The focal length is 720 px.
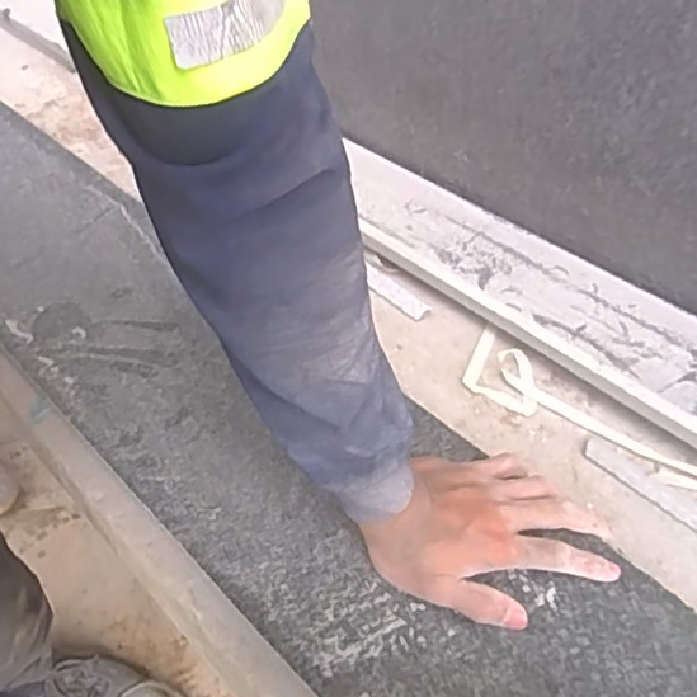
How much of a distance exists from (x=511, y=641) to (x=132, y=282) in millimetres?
468

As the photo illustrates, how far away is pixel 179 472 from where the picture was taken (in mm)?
545

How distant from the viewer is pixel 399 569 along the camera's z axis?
0.46m

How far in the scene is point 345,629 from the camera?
1.507ft

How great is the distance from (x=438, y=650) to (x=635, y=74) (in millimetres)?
420

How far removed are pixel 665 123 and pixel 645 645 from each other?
358 mm

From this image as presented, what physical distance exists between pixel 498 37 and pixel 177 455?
0.42 m

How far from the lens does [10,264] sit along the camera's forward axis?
2.387ft

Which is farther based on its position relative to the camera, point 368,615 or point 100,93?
point 368,615

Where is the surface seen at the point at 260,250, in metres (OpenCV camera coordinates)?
(-0.042, -0.046, 0.341)

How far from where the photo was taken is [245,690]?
0.49 m

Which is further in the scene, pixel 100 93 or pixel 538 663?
pixel 538 663

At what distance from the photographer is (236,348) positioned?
37.7 cm

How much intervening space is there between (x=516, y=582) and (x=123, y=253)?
488 millimetres

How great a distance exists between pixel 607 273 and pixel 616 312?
0.132ft

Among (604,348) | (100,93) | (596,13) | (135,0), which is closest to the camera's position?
(135,0)

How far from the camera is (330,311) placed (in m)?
0.37

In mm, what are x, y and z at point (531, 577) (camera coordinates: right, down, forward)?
(120, 152, 475)

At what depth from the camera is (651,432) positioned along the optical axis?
0.58m

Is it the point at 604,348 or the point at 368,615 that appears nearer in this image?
the point at 368,615

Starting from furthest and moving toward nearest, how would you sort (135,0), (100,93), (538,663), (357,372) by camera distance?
(538,663) → (357,372) → (100,93) → (135,0)

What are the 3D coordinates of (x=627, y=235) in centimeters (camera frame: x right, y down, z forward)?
(22.6, -9.0, 60.8)

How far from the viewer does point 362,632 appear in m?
0.46
